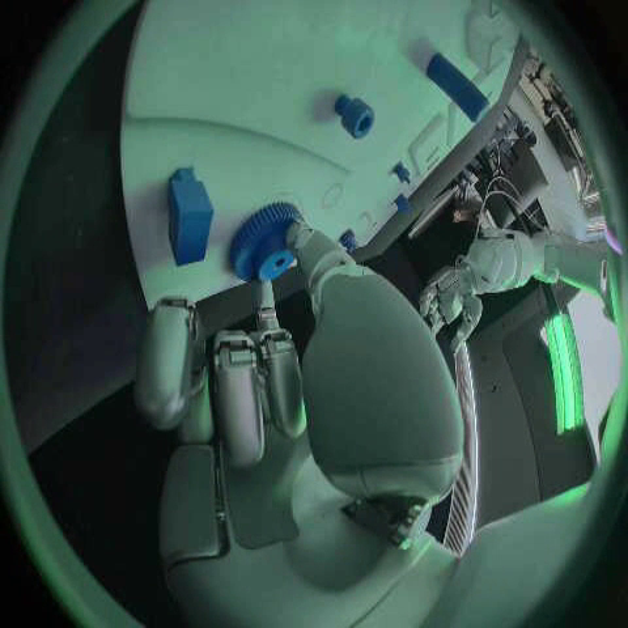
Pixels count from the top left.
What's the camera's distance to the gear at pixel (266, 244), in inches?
4.4 in
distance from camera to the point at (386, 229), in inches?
15.9 in
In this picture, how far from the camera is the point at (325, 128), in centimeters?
6.8 cm
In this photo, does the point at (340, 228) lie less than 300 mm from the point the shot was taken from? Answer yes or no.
Yes
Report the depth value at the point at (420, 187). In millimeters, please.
282 mm
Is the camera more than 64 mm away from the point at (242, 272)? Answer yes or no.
Yes
